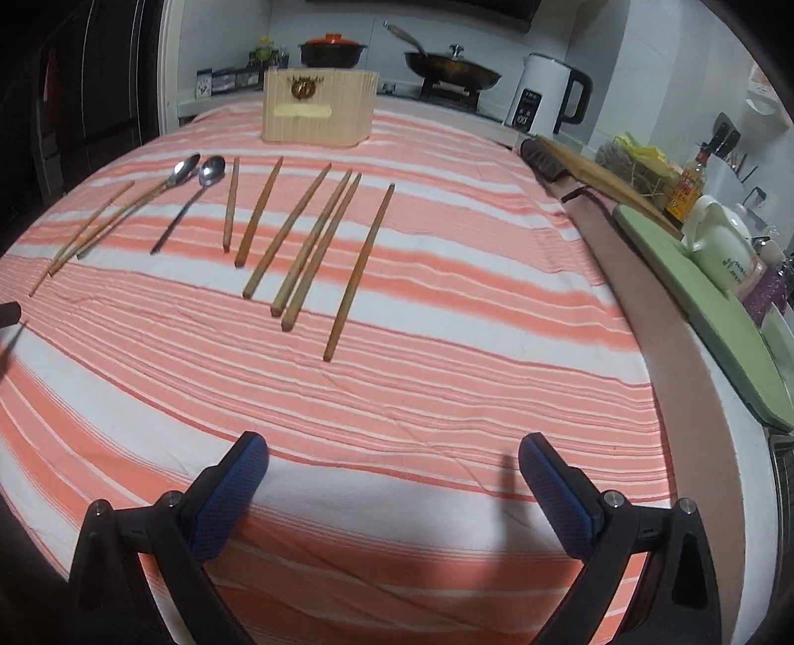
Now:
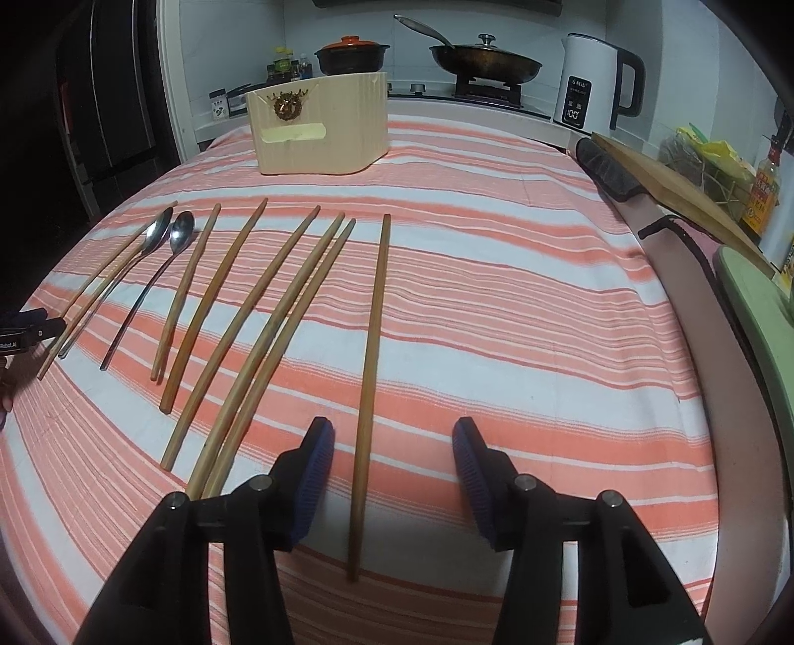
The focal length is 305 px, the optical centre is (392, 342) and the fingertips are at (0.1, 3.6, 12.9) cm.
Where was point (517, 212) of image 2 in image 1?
[473, 183]
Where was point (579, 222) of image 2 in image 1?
[517, 191]
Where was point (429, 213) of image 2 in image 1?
[411, 176]
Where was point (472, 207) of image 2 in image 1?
[441, 176]
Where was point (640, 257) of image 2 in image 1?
[563, 216]
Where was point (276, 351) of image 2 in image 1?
[329, 233]
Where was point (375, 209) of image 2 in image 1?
[372, 170]
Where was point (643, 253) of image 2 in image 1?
[566, 214]
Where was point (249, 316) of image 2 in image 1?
[299, 217]
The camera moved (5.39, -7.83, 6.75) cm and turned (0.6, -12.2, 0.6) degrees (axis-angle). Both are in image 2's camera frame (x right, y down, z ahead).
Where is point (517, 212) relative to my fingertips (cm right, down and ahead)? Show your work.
Match in image 1: (473, 183)
Lens distortion: too large to triangulate
Depth by eye ≈ 22.4 cm
Right of the camera ≈ 10.6 cm
Down from the camera ≈ -10.9 cm
From the fingertips = (right, down, depth) - fingertips = (10.6, -10.9, 22.4) - (0.1, 3.6, 12.9) = (10.5, -14.5, 9.5) cm
Between the fingers? no
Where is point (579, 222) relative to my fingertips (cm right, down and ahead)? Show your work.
Match in image 1: (517, 191)
Lens distortion: too large to triangulate
Depth by eye ≈ 21.1 cm
Right of the camera ≈ 16.1 cm
Down from the camera ≈ -10.3 cm
From the fingertips = (right, down, depth) - fingertips = (16.1, -10.3, 21.1) - (0.1, 3.6, 12.9) = (16.0, -13.9, 8.2) cm
Between the fingers? no
